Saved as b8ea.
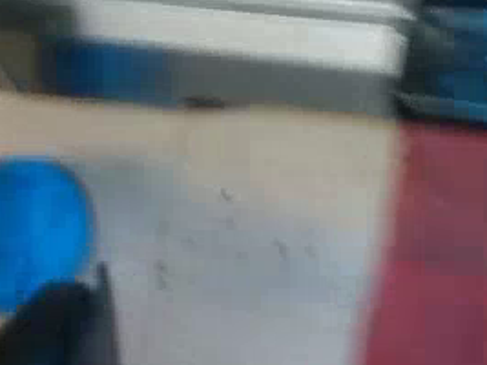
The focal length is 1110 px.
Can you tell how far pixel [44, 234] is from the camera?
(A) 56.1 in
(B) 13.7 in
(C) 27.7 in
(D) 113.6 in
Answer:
(B)
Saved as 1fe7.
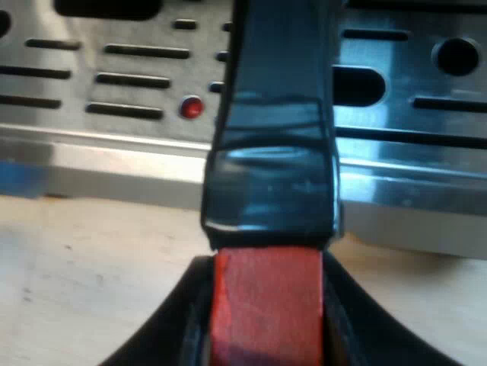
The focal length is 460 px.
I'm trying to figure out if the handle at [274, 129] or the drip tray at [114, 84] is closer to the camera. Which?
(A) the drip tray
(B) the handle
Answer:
(B)
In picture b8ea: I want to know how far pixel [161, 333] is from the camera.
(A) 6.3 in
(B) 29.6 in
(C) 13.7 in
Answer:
(C)
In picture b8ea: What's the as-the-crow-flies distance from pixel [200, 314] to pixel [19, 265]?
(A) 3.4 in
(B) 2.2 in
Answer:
(B)
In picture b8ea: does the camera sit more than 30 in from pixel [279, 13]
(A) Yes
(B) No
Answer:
(B)
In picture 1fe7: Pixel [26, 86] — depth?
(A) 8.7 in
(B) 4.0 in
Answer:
(A)
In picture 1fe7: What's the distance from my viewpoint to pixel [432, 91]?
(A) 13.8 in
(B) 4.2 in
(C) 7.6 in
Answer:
(C)
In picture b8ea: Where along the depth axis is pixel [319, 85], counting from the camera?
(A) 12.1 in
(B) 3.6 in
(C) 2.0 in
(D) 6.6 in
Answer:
(A)
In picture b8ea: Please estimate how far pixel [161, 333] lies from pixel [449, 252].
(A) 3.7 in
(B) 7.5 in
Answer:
(B)
